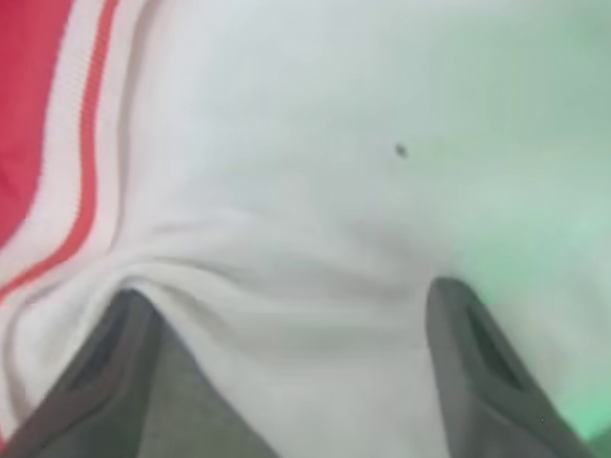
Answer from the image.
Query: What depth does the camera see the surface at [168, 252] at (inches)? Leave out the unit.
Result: 4.6
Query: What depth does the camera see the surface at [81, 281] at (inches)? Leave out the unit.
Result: 4.6
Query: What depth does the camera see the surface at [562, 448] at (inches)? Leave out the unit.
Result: 3.1
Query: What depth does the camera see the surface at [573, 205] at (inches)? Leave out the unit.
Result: 4.3
